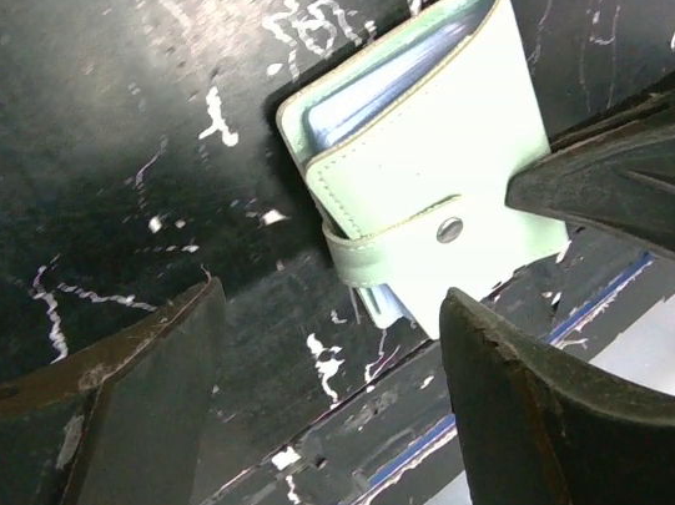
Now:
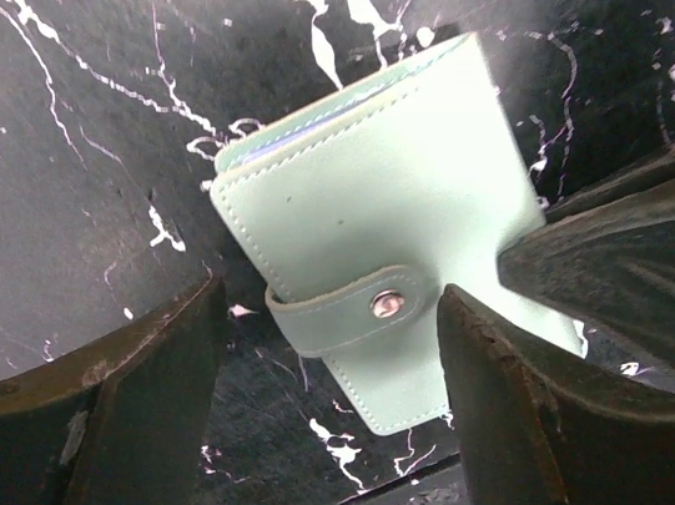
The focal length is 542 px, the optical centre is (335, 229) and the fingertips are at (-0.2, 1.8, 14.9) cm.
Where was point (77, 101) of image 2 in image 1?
out of view
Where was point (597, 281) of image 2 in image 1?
[598, 189]
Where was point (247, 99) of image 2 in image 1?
out of view
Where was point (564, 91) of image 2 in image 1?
[540, 21]
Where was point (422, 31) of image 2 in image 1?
out of view
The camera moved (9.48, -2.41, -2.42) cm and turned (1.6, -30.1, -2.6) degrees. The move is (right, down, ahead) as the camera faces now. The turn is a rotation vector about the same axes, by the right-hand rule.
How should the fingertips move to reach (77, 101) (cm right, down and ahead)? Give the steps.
In image 1: out of view, so can't triangulate
Depth by eye ≈ 14.1 cm
Right of the camera = (x − centre x) × depth ÷ focal length = (77 − 335) × 14.1 ÷ 542 = -6.7 cm
Down from the camera = (y − centre y) × depth ÷ focal length = (101 − 229) × 14.1 ÷ 542 = -3.3 cm
From the fingertips = (right, down, depth) − fingertips = (-6.7, -3.3, 14.1) − (-0.2, 1.8, 14.9) = (-6.5, -5.1, -0.8) cm
Would the fingertips close on that exact spot? no
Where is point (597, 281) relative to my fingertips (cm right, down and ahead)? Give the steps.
In image 1: (598, 189)
Lens distortion: small
With the camera's turn undone = (598, 189) rotated by (-1.6, 30.1, 2.6) degrees = (1139, 213)
Parallax in x = 1139 − 597 = 542 px
Pixels from centre = 1139 − 335 = 804 px
Depth = (focal length × move right − pixels from centre × move ahead) ÷ parallax = (542 × 9.48 − 804 × (-2.42)) ÷ 542 = (5138.16 − (-1945.68)) ÷ 542 = 7083.84 ÷ 542 = 13.1 cm
Right of the camera = (x − centre x) × depth ÷ focal length = (597 − 335) × 13.1 ÷ 542 = 6.3 cm
Down from the camera = (y − centre y) × depth ÷ focal length = (281 − 229) × 13.1 ÷ 542 = 1.3 cm
From the fingertips = (right, down, depth) − fingertips = (6.3, 1.3, 13.1) − (-0.2, 1.8, 14.9) = (6.5, -0.5, -1.8) cm
Would the fingertips close on that exact spot? no
